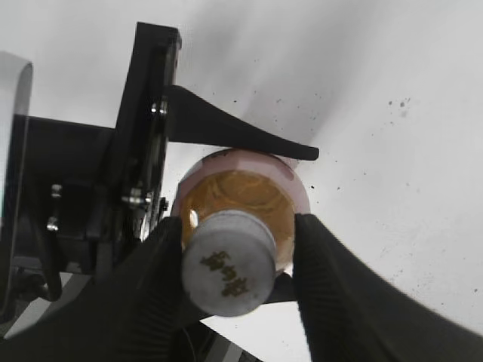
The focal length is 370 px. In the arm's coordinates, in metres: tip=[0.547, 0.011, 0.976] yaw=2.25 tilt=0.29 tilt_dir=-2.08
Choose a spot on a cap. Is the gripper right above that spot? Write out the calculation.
Cap: pixel (229, 263)
Going straight down, the gripper lands at: (239, 245)
Gap right in the picture ≈ -0.002 m
Gap up in the picture ≈ 0.001 m
Picture right, in the arm's axes = (cos(yaw), sin(yaw)) = (cos(2.25), sin(2.25)) = (-0.628, 0.778)
Picture up, in the arm's axes = (-sin(yaw), cos(yaw)) = (-0.778, -0.628)
Move = gap right × picture right + gap up × picture up = -0.002 × (-0.628, 0.778) + 0.001 × (-0.778, -0.628) = (0.000, -0.002) m
Target = tip + move = (0.547, 0.011) + (0.000, -0.002) = (0.547, 0.009) m
Distance to move = √(0.000² + (-0.002)²) = 0.002 m
Lined up (within 0.02 m)? 0.002 < 0.02, so yes
